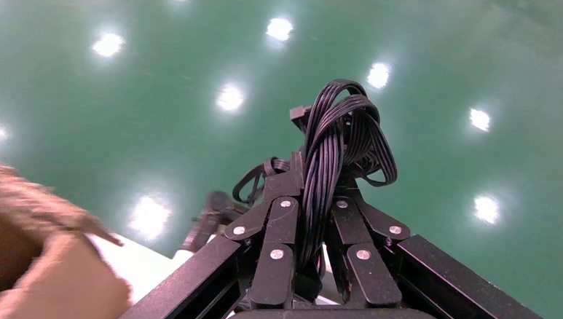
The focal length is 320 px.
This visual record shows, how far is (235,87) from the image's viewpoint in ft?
5.645

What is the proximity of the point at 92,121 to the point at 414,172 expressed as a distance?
160.2cm

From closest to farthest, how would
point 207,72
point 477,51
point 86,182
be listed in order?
point 86,182, point 207,72, point 477,51

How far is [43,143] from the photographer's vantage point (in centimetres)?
126.1

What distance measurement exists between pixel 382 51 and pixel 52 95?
79.71 inches

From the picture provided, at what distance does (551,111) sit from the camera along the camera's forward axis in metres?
2.358

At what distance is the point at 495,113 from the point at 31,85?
107.01 inches

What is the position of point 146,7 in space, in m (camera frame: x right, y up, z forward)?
(-0.789, 0.891, 1.865)

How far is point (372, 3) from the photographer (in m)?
2.644

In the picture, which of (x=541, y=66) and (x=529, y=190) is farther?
(x=541, y=66)

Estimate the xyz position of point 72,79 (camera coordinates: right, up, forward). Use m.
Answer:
(-0.958, 0.366, 1.460)

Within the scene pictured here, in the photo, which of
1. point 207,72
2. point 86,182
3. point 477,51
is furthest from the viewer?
point 477,51

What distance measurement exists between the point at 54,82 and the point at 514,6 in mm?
3848

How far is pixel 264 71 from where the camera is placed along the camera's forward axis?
1.848 meters

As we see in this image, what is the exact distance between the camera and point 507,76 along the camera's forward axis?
2475 mm

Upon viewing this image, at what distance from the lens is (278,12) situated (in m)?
2.217

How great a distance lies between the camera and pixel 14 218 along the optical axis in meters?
0.255

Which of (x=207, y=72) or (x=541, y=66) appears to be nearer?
(x=207, y=72)

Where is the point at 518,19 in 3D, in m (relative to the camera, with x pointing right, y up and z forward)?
(2.240, 1.327, 2.947)

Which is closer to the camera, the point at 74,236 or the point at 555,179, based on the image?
the point at 74,236

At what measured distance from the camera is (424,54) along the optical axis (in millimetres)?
2397

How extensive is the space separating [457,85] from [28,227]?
2.566 m

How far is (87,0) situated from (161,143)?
40.71 inches
